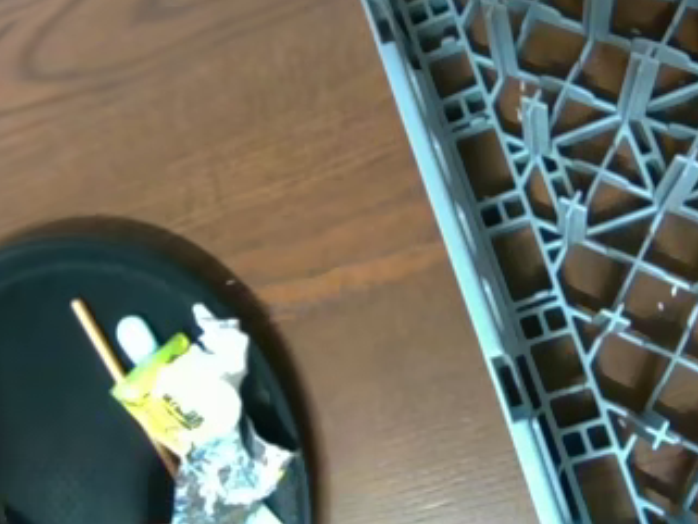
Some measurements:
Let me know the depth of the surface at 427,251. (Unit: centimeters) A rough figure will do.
Approximately 43 centimeters.

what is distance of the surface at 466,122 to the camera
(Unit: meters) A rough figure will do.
Roughly 0.42 meters from the viewpoint.

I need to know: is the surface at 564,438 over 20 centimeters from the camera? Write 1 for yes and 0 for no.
1

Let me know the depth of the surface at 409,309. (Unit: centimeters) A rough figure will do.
Close to 43 centimeters.

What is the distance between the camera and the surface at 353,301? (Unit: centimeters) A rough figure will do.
44 centimeters from the camera.

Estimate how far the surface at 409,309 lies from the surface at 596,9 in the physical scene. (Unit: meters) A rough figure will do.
It's about 0.20 meters.

